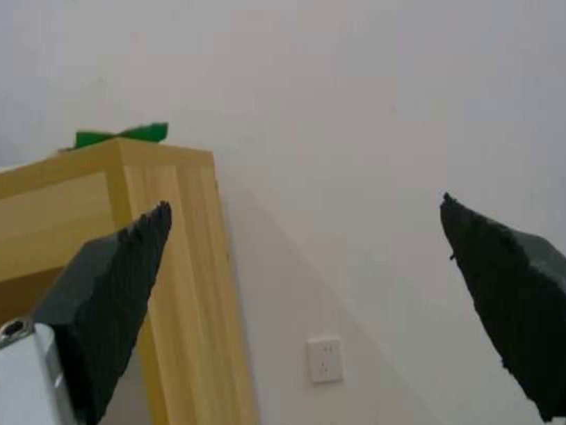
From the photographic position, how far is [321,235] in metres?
0.845

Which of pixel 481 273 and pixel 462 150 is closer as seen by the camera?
pixel 481 273

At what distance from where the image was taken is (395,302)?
0.839 meters

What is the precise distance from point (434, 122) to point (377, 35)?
0.203 metres

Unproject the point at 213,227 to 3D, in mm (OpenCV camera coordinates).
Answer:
(-145, 23, 716)

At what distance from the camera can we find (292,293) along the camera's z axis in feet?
2.839

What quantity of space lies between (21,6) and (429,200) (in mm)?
1092

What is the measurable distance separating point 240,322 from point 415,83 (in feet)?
2.015

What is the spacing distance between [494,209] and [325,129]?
0.420 metres

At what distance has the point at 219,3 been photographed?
81.8 cm

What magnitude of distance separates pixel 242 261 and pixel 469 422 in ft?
2.114

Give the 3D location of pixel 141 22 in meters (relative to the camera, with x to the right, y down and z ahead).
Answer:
(-0.352, -0.355, 0.842)

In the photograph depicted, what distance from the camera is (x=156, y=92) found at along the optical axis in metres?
0.856

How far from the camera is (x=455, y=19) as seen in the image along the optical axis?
0.767 m

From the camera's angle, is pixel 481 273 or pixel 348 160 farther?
pixel 348 160

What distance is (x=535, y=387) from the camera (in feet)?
0.279

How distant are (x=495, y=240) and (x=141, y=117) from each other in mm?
897

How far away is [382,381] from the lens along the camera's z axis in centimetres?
85.9

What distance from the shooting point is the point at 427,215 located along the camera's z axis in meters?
0.814

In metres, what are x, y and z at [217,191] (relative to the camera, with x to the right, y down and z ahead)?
(-0.150, -0.037, 0.785)
